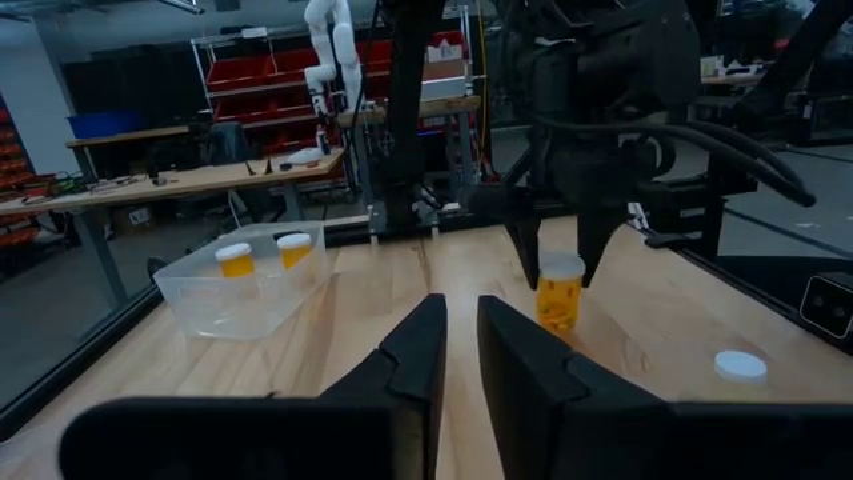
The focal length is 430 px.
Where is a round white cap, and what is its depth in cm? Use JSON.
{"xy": [561, 266], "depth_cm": 40.1}
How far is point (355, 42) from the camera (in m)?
2.291
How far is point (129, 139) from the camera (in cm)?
411.1
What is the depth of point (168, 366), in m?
0.460
